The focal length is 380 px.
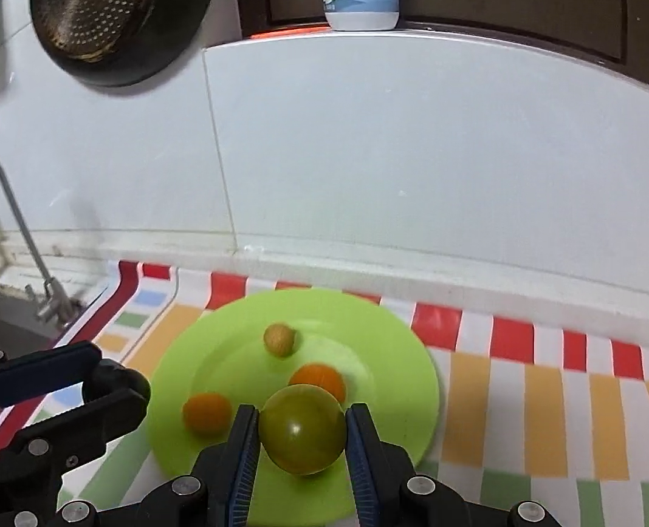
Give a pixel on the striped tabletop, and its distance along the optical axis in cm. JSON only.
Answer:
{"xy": [569, 432], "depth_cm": 22.4}

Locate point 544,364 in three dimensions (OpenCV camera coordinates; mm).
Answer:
(199, 83, 284)

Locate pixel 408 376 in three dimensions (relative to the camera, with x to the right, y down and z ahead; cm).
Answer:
(6.4, 8.3, 26.6)

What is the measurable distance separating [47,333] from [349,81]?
440mm

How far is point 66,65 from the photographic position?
26.5 centimetres

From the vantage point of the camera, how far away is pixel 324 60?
0.26 m

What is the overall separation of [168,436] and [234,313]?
0.13m

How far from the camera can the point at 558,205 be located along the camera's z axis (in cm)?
26.5

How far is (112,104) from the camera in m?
0.31

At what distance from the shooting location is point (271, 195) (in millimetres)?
336

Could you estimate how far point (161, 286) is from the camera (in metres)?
0.40

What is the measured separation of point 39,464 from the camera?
0.232 ft

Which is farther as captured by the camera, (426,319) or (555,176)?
(426,319)

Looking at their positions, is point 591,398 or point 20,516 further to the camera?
point 591,398

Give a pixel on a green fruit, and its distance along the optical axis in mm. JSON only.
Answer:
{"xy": [303, 430], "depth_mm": 102}

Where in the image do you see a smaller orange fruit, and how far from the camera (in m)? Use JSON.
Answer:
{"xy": [207, 413], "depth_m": 0.228}

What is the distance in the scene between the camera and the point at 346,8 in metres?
0.24

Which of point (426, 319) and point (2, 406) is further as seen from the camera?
point (426, 319)

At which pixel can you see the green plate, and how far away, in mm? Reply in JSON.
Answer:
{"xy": [394, 383], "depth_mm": 264}

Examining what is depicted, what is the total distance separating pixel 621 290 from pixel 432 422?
9.40 inches

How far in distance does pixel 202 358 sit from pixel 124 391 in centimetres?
18.1
